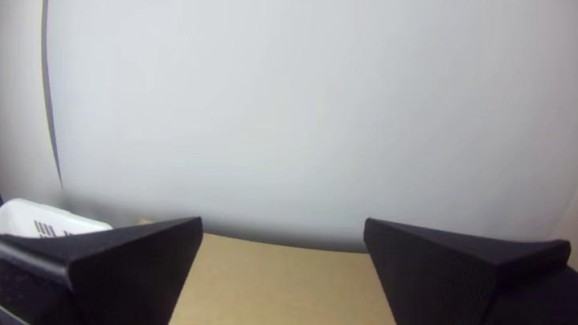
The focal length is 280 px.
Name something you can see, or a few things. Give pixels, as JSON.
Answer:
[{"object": "white slotted basket", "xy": [20, 214]}]

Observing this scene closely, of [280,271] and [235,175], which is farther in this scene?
[235,175]

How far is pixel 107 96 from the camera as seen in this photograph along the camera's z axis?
0.527m

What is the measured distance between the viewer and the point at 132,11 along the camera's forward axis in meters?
0.446

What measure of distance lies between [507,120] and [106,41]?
96.4 cm

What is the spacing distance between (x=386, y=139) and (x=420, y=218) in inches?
10.21

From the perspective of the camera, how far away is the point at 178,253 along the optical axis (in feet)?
0.281

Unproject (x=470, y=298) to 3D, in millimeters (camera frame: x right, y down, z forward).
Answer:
(43, 32, 49)

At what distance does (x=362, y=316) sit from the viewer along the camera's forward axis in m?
0.418

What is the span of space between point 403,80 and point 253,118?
12.25 inches

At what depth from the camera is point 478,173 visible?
598 mm

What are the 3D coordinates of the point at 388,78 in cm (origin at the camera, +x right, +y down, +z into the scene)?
(19.5, -16.3, 50.0)

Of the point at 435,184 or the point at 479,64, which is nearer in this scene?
the point at 479,64

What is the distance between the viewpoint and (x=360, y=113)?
0.536 metres

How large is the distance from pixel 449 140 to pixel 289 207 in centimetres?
40.6

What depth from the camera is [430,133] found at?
1.810 ft

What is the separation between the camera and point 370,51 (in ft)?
1.566

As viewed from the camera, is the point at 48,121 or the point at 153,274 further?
the point at 48,121
